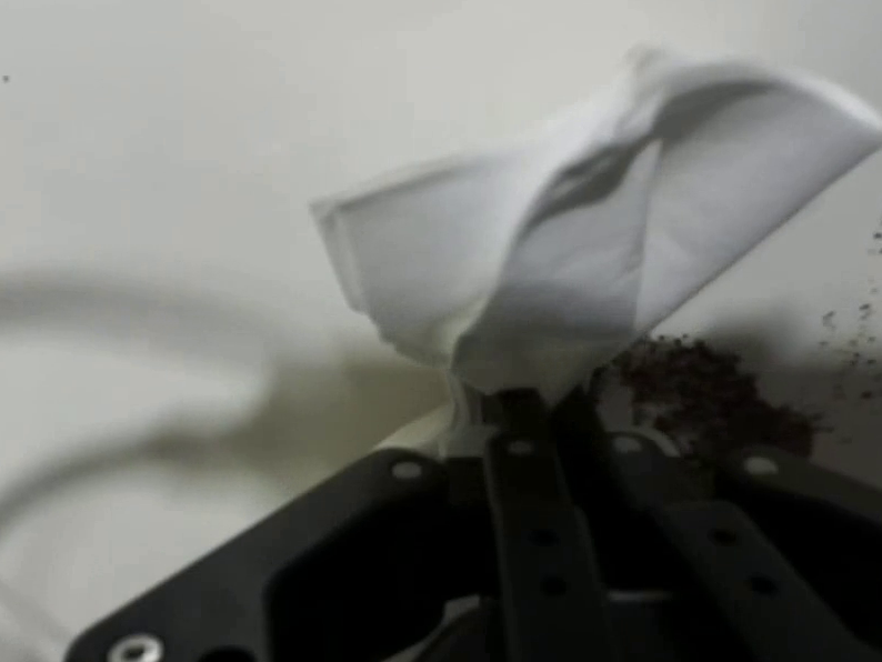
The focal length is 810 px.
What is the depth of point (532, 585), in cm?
8.9
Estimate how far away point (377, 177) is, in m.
0.148
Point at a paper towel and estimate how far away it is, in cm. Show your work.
Position in the image: (557, 239)
Opposite edges: (378, 327), (863, 102)
Apparent size = √((863 - 378)² + (327 - 102)²) = 535 px
True size ≈ 9.2 cm
Depth = focal length · true size / apparent size = 810 · 9.2 / 535 = 13.9 cm
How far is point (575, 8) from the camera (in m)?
0.136
